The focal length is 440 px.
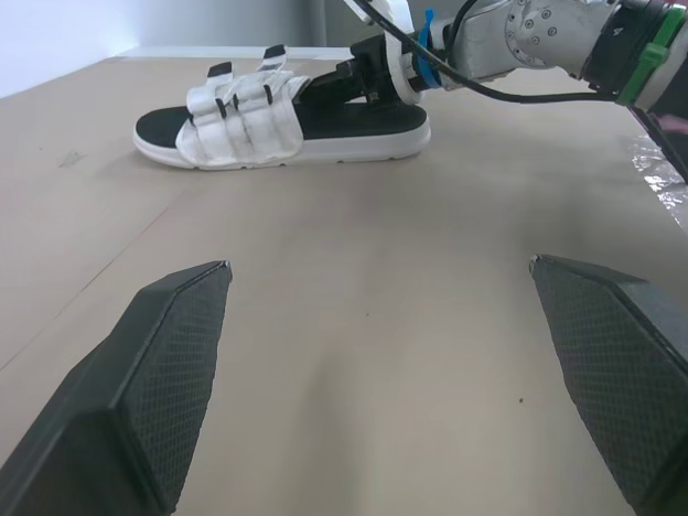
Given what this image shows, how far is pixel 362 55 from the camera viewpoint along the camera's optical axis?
0.34 m

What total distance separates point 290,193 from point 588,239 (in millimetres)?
208

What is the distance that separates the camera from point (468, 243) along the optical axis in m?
0.27

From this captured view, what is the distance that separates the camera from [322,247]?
0.890ft

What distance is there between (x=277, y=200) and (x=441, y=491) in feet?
0.75

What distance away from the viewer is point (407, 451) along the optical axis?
0.17 m

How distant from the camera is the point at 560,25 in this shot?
0.27 meters

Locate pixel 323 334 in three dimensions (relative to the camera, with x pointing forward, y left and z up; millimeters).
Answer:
(215, 10, -38)

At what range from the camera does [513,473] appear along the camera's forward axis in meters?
0.16

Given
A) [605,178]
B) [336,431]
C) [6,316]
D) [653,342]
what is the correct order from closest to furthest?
[653,342]
[336,431]
[6,316]
[605,178]

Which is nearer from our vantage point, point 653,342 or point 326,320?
point 653,342

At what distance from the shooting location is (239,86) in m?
0.33

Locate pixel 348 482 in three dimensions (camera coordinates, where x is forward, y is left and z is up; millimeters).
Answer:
(156, -2, -81)

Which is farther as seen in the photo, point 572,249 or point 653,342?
point 572,249

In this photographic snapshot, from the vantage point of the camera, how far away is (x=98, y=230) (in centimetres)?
29.2

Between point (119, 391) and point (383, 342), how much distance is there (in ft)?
0.54

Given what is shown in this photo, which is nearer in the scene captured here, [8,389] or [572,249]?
[8,389]

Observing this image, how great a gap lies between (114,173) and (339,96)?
0.658 ft

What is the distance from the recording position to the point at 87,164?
1.245ft

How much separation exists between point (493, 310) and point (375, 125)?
0.20 metres

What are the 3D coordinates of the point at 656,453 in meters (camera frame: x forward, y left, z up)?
(0.061, -0.045, -0.028)

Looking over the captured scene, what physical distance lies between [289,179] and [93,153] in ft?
0.65

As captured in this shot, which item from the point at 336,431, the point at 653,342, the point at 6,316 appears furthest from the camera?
the point at 6,316
